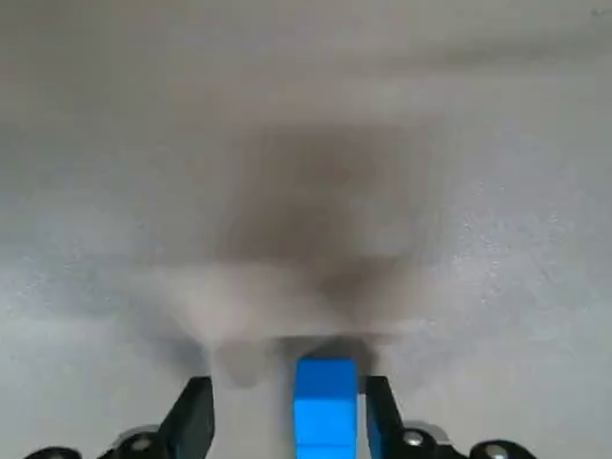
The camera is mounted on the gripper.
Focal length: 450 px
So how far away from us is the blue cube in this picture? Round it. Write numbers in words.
thirteen centimetres
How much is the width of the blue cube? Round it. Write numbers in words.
two centimetres
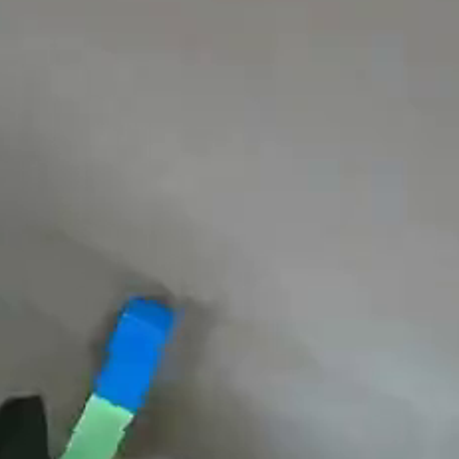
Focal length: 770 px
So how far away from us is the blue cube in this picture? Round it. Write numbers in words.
thirty centimetres
